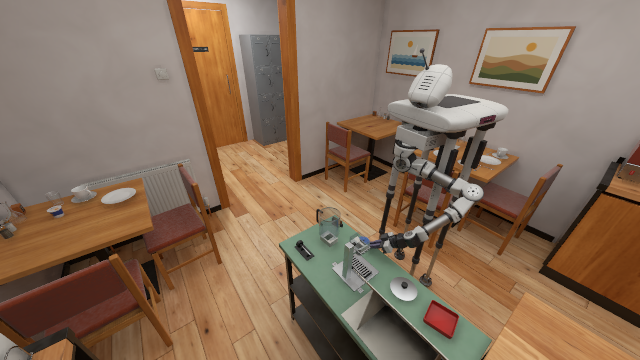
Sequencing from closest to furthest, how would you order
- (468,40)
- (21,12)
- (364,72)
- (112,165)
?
(21,12) < (112,165) < (468,40) < (364,72)

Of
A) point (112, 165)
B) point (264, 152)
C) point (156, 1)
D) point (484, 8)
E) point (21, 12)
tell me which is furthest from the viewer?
point (264, 152)

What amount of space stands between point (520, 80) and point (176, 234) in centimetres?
326.4

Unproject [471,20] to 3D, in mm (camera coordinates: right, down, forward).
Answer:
(1516, -1596, 2340)

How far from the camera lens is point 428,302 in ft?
3.386

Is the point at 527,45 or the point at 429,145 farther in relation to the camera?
the point at 527,45

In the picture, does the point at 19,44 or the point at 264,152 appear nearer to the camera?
the point at 19,44

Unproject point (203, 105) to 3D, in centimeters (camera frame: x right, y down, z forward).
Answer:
(-109.8, -70.2, 220.5)

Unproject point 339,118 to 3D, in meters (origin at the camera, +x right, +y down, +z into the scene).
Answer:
(0.279, -0.879, 3.344)

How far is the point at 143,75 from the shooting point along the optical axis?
186.8cm

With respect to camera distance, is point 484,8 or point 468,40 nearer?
point 484,8

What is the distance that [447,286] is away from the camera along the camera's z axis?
6.365ft

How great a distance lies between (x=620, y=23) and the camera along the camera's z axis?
166.7cm

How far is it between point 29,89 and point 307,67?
223.8cm

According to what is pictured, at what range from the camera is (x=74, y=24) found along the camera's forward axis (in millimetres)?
1552

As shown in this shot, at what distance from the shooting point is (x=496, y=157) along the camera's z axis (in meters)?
2.331

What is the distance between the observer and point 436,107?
115.9 centimetres

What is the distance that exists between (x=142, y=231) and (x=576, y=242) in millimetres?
3084

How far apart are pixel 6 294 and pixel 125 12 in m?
1.926

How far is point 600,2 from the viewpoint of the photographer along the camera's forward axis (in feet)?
5.598

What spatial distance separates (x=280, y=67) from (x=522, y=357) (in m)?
4.292

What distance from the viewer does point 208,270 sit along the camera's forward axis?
2057 millimetres

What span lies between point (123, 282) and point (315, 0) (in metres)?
2.869
